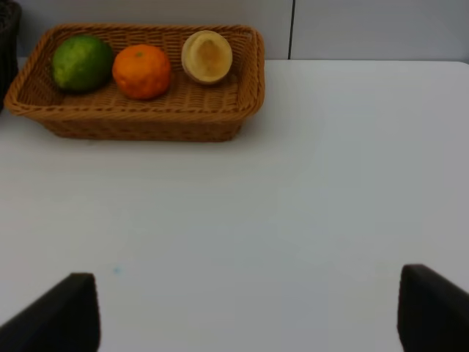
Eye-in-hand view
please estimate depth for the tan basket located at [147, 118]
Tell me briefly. The estimated depth of the tan basket located at [147, 118] from the camera is 53.4 centimeters.
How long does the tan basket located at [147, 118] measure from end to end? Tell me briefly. End to end, the tan basket located at [147, 118] spans about 31.7 centimeters.
